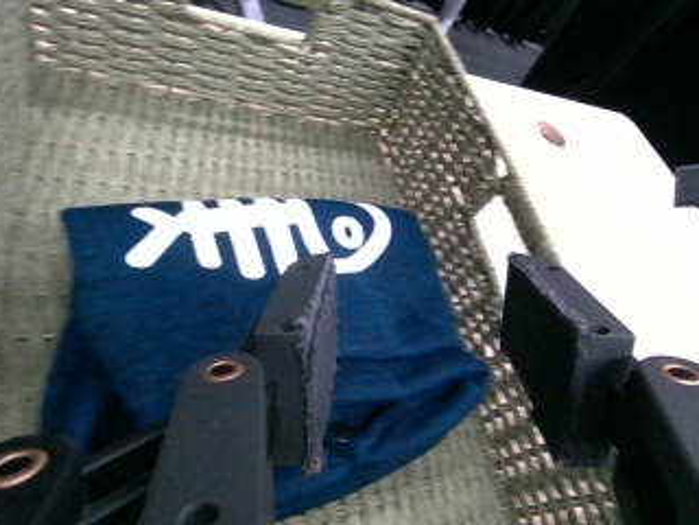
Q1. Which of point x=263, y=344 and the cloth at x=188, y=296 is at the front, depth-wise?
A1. Point x=263, y=344

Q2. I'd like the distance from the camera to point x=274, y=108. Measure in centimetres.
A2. 38.2 cm

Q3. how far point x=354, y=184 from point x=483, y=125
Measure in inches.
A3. 4.7 in

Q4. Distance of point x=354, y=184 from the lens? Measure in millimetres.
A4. 380 mm

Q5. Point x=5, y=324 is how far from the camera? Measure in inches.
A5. 9.3 in

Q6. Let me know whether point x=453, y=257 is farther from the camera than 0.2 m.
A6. Yes

